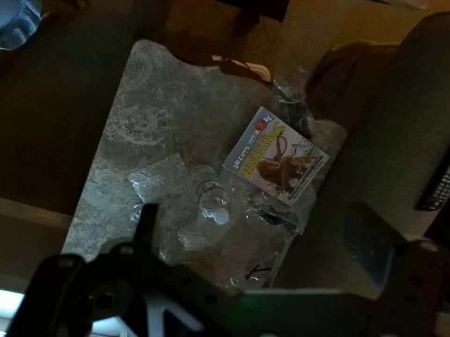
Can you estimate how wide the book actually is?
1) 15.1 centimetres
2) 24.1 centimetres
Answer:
1
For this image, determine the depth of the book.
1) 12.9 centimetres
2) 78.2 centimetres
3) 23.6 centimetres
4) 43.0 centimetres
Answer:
2
